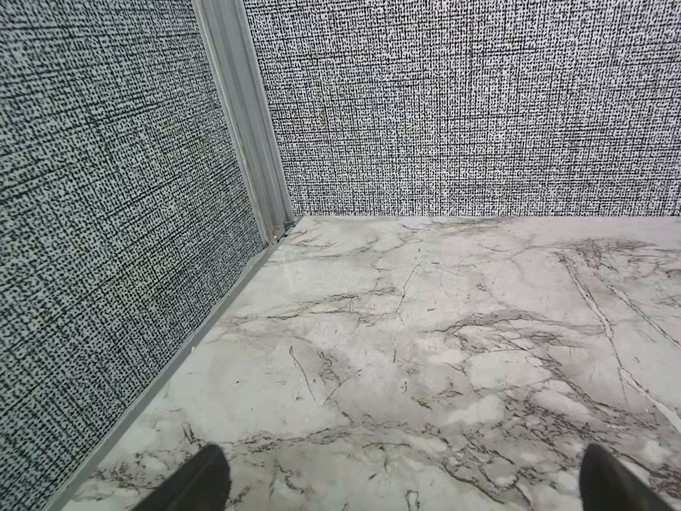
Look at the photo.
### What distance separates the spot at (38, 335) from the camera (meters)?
0.308 meters.

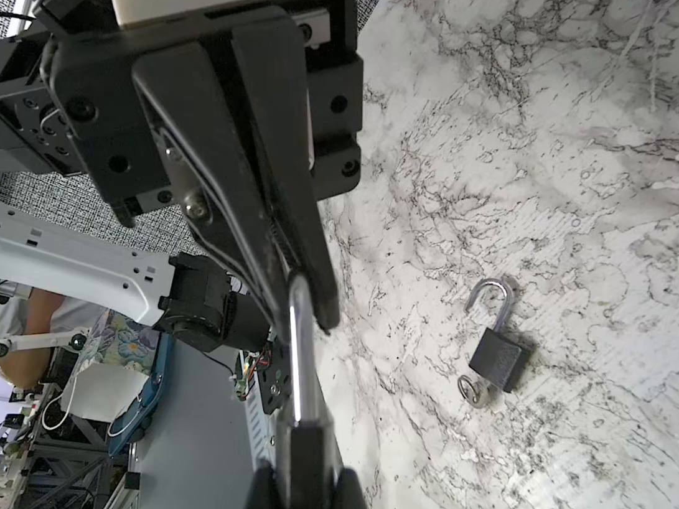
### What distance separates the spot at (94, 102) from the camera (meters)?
0.117 meters.

